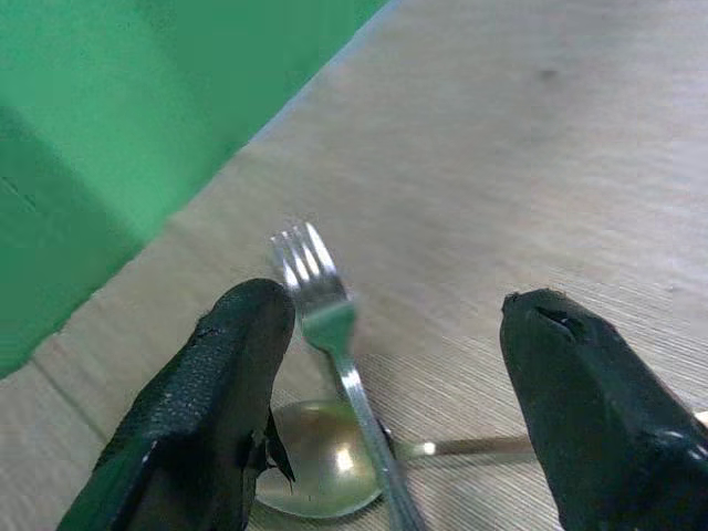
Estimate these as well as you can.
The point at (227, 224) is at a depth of 30.2cm.
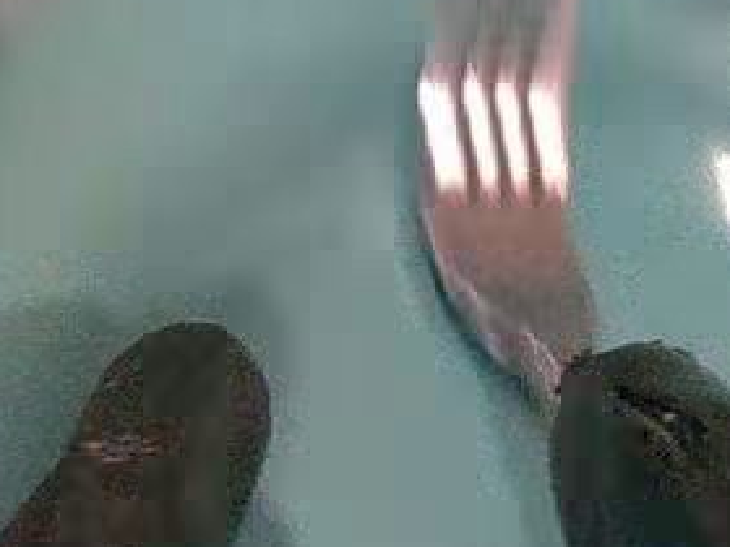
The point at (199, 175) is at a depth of 12.5cm.
